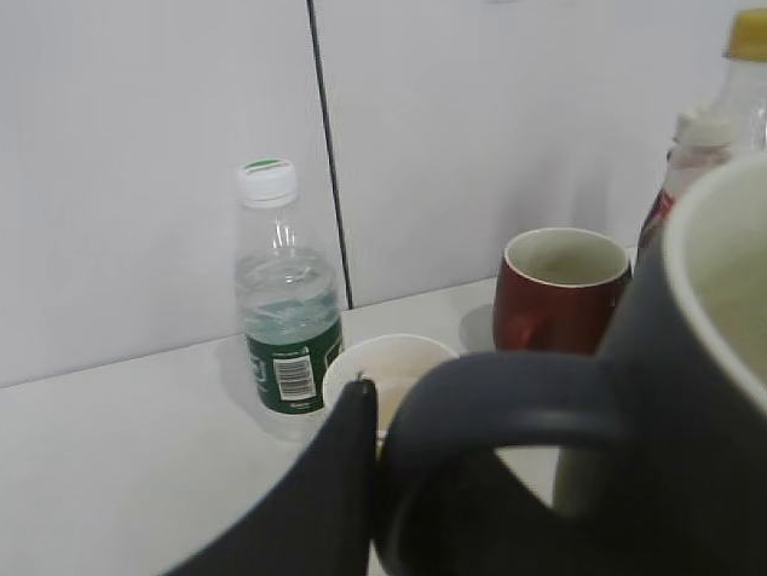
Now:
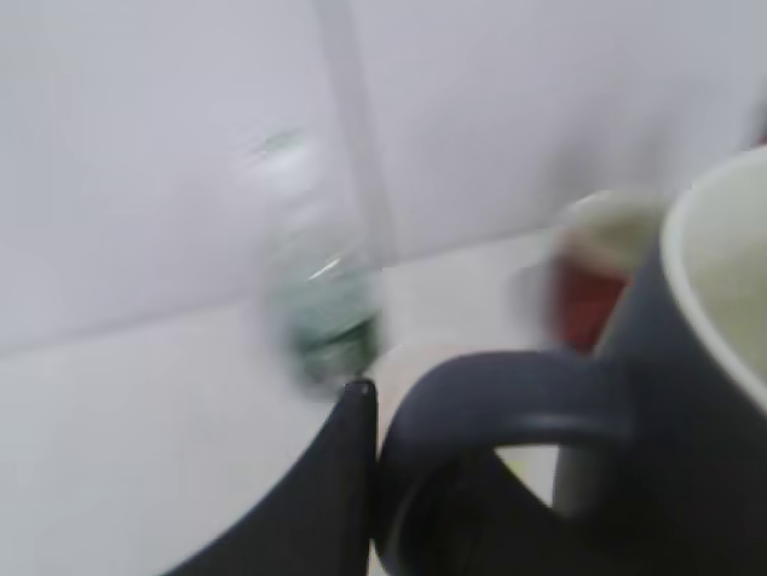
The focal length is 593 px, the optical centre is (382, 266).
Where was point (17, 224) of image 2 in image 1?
[59, 230]
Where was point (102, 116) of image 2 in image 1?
[146, 136]
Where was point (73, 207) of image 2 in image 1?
[111, 217]
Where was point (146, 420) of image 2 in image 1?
[160, 416]
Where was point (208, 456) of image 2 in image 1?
[219, 446]
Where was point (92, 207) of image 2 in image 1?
[128, 218]
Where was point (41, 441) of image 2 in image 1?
[58, 434]
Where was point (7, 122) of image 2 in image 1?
[65, 136]
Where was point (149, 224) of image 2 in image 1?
[176, 237]
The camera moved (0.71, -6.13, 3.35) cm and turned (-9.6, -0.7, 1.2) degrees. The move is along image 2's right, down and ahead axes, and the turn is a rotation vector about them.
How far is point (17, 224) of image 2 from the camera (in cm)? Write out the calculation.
In image 1: (59, 230)
Lens distortion: small
Corrected for the turn = (59, 230) rotated by (9.6, 0.7, -1.2) degrees = (59, 136)
Shift in y = 136 - 224 = -88 px
Pixels from centre = 136 - 266 = -130 px
Depth = (focal length × move down - pixels from centre × move ahead) / shift = (593 × (-6.13) - (-130) × 3.35) / (-88) = (-3635.09 - (-435.5)) / (-88) = -3199.59 / (-88) = 36.4 cm
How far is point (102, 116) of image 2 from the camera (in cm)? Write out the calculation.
In image 1: (146, 136)
Lens distortion: small
Corrected for the turn = (146, 136) rotated by (9.6, 0.7, -1.2) degrees = (138, 33)
Shift in y = 33 - 116 = -83 px
Pixels from centre = 33 - 266 = -233 px
Depth = (focal length × move down - pixels from centre × move ahead) / shift = (593 × (-6.13) - (-233) × 3.35) / (-83) = (-3635.09 - (-780.55)) / (-83) = -2854.54 / (-83) = 34.4 cm
